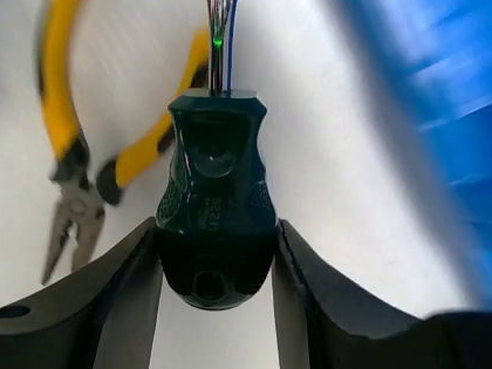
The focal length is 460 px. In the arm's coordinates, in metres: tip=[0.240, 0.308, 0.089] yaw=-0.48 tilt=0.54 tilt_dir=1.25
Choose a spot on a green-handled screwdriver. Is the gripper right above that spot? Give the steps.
Green-handled screwdriver: at (216, 212)
Spot straight below the gripper: (218, 229)
Offset right in the image ≈ 0.003 m
Offset up in the image ≈ 0.016 m
Image right, in the arm's axes = (cos(yaw), sin(yaw)) = (cos(-0.48), sin(-0.48)) = (0.887, -0.462)
Image up, in the arm's axes = (-sin(yaw), cos(yaw)) = (0.462, 0.887)
Move = offset right × image right + offset up × image up = 0.003 × (0.887, -0.462) + 0.016 × (0.462, 0.887) = (0.010, 0.013) m
Target = tip + move = (0.240, 0.308) + (0.010, 0.013) = (0.250, 0.321) m
Distance to move = √(0.010² + 0.013²) = 0.016 m
Lined up (within 0.02 m)? 0.016 < 0.02, so yes
